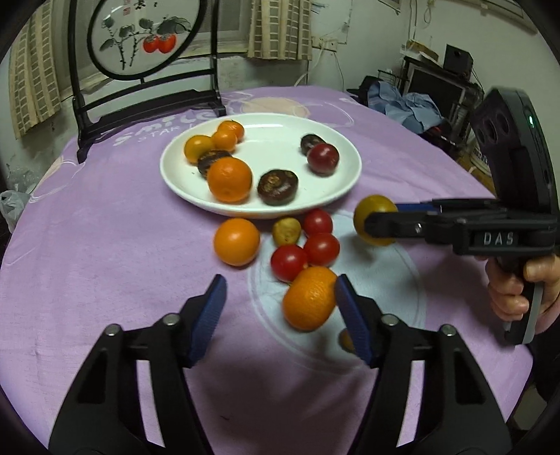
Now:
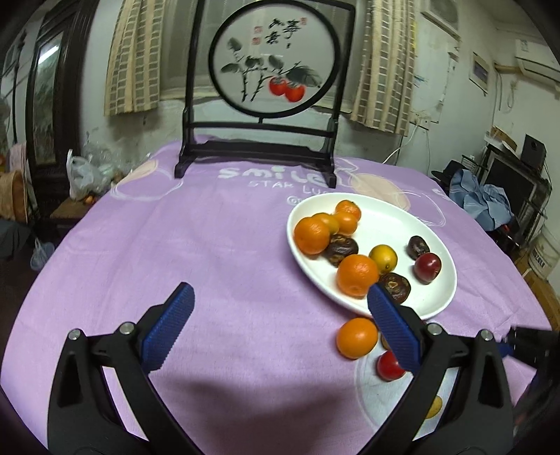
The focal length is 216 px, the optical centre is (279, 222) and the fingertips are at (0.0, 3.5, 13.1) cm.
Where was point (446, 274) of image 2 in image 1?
[347, 160]
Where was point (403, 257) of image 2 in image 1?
[298, 158]
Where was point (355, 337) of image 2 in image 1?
[229, 240]
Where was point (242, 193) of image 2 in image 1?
[132, 150]
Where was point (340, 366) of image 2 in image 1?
[230, 278]
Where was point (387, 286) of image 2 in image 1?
[268, 184]
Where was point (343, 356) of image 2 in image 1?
[229, 266]
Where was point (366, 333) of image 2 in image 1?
[241, 233]
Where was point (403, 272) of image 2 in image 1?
[292, 169]
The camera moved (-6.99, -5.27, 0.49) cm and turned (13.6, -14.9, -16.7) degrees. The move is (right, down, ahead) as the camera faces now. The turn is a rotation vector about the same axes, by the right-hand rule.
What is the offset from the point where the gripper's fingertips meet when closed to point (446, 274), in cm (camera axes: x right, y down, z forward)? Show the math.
Match in image 1: (347, 160)
Lens distortion: too large to triangulate
Estimated depth ≈ 23.1 cm
Right of the camera ≈ 23.5 cm
Down from the camera ≈ 7.5 cm
Offset = (right, down, depth) - fingertips = (23.5, 7.5, 23.1) - (0.0, 3.5, 13.1) = (23.5, 4.0, 10.0) cm
If I closed now, would that point be between the fingertips? no
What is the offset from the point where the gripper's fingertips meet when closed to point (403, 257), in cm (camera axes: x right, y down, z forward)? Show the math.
Match in image 1: (298, 158)
Lens distortion: too large to triangulate
Estimated depth ≈ 28.2 cm
Right of the camera ≈ 18.5 cm
Down from the camera ≈ 5.4 cm
Offset = (right, down, depth) - fingertips = (18.5, 5.4, 28.2) - (0.0, 3.5, 13.1) = (18.5, 1.9, 15.1) cm
If I closed now, would that point be between the fingertips? no
